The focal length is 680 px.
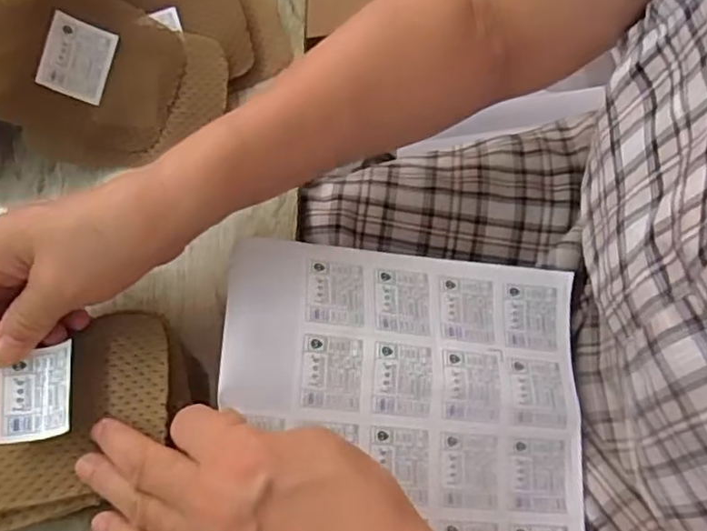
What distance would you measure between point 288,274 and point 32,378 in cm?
14.1

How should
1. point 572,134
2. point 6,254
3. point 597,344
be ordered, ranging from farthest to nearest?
point 572,134 > point 597,344 > point 6,254

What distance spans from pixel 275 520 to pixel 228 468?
27 millimetres

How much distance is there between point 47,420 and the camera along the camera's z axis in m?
0.322

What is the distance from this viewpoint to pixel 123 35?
0.424 metres

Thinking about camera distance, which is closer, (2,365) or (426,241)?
(2,365)

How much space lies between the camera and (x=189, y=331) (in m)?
0.395

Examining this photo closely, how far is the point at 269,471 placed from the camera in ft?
0.884

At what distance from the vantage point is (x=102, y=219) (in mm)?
307

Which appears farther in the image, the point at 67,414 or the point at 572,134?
the point at 572,134

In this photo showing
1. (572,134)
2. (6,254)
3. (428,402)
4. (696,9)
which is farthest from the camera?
(572,134)

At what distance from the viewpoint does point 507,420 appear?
38.6 cm

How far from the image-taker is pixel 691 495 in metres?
0.268

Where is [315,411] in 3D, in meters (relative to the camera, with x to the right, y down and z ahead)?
(-0.020, 0.076, 0.357)

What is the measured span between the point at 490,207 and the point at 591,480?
17.2cm

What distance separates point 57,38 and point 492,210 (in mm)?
290

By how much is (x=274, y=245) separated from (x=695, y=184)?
21.7 centimetres

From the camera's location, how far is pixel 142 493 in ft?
0.943

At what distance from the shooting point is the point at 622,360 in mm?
295

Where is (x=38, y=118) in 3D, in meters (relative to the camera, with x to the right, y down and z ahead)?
(-0.190, -0.088, 0.397)

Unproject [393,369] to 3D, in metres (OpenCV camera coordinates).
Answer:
(0.022, 0.057, 0.375)

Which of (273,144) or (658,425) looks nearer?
(658,425)

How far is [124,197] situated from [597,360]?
29.3 cm
